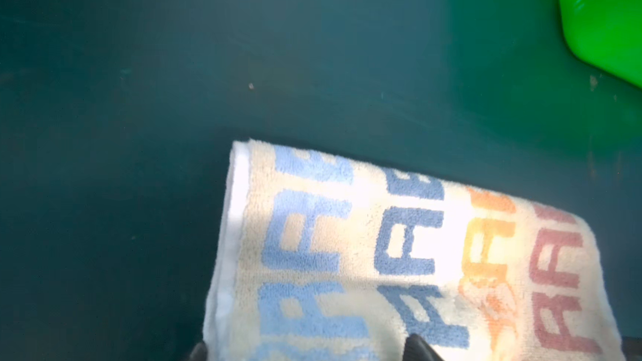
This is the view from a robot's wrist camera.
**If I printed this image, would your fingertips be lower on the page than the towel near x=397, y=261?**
Yes.

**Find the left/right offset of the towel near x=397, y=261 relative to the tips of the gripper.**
Probably 4.9 centimetres right.

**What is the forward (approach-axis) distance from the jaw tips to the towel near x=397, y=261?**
That'd be 4.0 centimetres.

